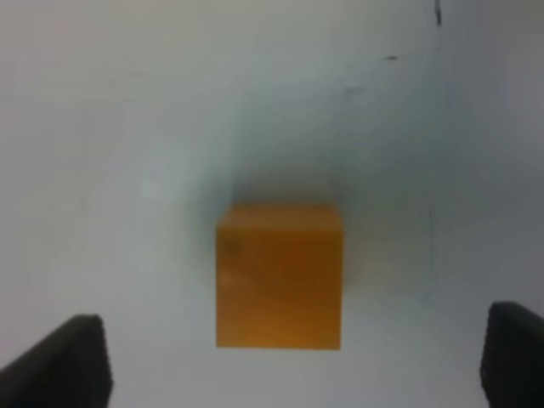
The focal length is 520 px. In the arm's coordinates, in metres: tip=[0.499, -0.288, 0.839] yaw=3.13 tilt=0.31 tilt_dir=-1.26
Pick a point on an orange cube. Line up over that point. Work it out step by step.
Orange cube: at (280, 275)
Where the gripper would land: (290, 288)
Gap right in the image: about -0.003 m
Gap up in the image: about 0.004 m
Image right, in the arm's axes = (cos(yaw), sin(yaw)) = (cos(3.13), sin(3.13)) = (-1.000, 0.012)
Image up, in the arm's axes = (-sin(yaw), cos(yaw)) = (-0.012, -1.000)
Move = gap right * image right + gap up * image up = -0.003 * (-1.000, 0.012) + 0.004 * (-0.012, -1.000) = (0.003, -0.004) m
Goal = tip + move = (0.499, -0.288) + (0.003, -0.004) = (0.502, -0.292) m
Length of the move = sqrt(0.003^2 + (-0.004)^2) = 0.005 m
Lined up to begin with (within 0.02 m)? 0.005 < 0.02, so yes
